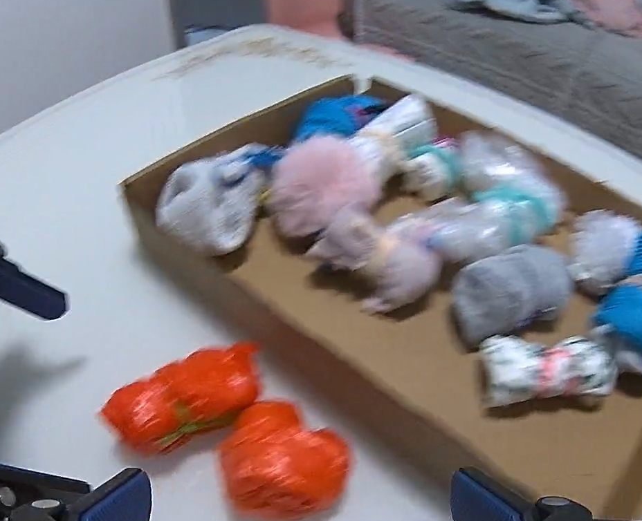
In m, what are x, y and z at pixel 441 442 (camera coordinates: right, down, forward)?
(0.044, 0.065, 0.175)

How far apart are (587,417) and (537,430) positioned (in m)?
0.029

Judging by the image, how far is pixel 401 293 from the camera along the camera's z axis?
246mm

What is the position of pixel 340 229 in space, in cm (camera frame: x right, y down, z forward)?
(0.9, -1.5, 24.4)

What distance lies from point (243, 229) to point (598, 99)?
991mm

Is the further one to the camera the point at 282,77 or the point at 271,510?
the point at 282,77

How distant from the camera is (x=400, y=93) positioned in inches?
14.80

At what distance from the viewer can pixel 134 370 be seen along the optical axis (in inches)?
9.16

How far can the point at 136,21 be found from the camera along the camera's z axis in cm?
129.5

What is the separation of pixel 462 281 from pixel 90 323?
7.49 inches

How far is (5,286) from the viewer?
7.44 inches

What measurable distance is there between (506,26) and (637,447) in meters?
1.059

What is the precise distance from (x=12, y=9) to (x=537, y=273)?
50.53 inches

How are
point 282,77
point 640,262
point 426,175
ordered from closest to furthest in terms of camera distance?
point 640,262
point 426,175
point 282,77

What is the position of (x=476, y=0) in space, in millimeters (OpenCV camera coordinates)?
(343, -598, 1019)

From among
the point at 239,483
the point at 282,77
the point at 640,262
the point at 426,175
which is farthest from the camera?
the point at 282,77

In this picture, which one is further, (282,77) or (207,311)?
(282,77)

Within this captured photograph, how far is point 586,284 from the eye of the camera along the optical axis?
0.830 ft

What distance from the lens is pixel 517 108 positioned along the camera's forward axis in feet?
1.527

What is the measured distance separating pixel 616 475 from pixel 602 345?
0.059 meters

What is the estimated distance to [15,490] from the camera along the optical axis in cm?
12.8

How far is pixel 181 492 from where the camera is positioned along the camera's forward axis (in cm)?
18.6

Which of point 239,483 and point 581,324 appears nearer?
point 239,483
